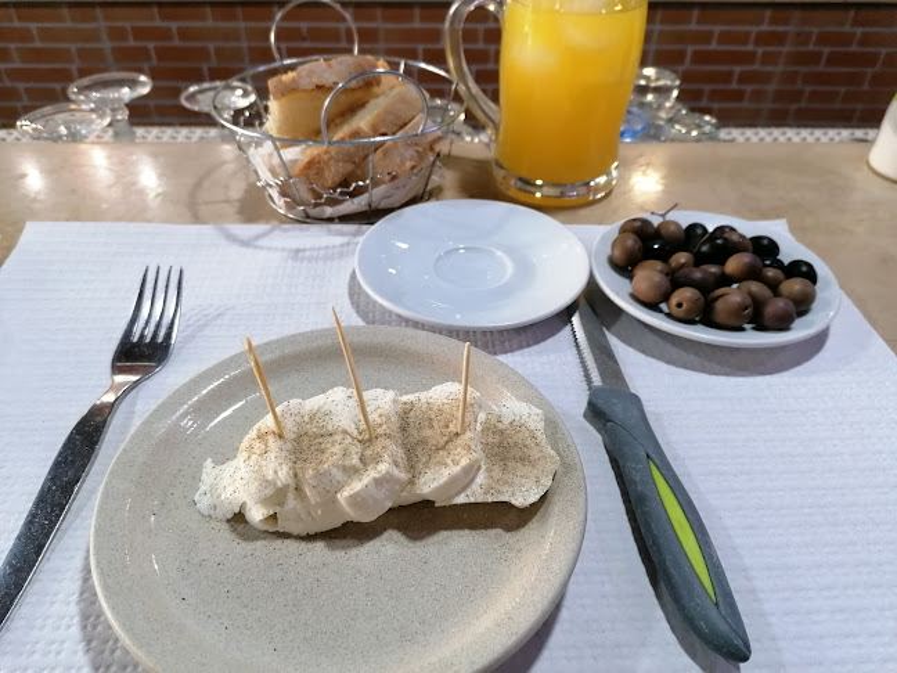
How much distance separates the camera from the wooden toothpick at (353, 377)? Looks like 382mm.
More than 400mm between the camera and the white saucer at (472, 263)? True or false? True.
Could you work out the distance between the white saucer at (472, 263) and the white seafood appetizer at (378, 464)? It comes to 199mm.
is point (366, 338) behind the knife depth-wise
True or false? True.
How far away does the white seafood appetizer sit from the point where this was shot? 374mm from the camera.
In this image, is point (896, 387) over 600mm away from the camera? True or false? False.
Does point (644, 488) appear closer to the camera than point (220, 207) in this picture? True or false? True.
